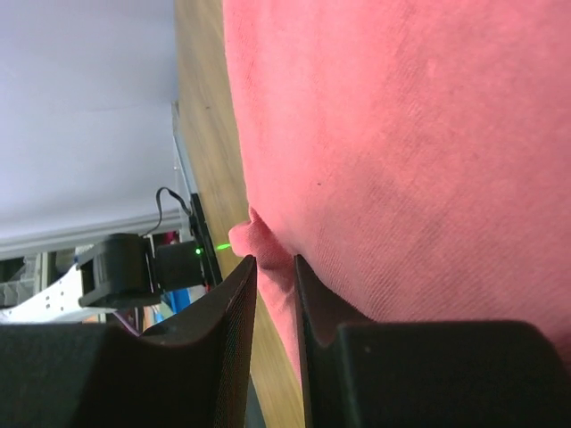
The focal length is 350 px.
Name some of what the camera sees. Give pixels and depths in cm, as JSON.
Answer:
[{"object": "pink cloth", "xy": [401, 134], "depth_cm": 9.1}]

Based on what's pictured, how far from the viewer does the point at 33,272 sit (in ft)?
6.328

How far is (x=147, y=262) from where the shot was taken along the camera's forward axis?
430 mm

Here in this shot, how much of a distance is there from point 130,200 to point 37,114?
8.81 inches

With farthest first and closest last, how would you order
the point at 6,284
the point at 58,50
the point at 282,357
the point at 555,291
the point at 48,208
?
the point at 6,284, the point at 48,208, the point at 58,50, the point at 282,357, the point at 555,291

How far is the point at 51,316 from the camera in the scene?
43.5cm

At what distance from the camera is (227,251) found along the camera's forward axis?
36.7 cm

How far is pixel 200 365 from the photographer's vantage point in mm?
65

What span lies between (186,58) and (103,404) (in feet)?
1.386

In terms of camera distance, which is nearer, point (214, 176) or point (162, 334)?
point (162, 334)

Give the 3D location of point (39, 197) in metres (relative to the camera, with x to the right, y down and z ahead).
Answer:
(-0.451, -0.035, 0.636)

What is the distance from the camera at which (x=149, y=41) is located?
1.641 ft

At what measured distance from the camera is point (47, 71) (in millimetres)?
491

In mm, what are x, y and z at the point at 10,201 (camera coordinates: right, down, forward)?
(-495, -26, 622)

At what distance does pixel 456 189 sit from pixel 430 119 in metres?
0.018

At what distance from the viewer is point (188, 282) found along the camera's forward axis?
454mm

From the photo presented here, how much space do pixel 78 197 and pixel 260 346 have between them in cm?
55.2

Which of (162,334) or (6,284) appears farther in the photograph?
(6,284)
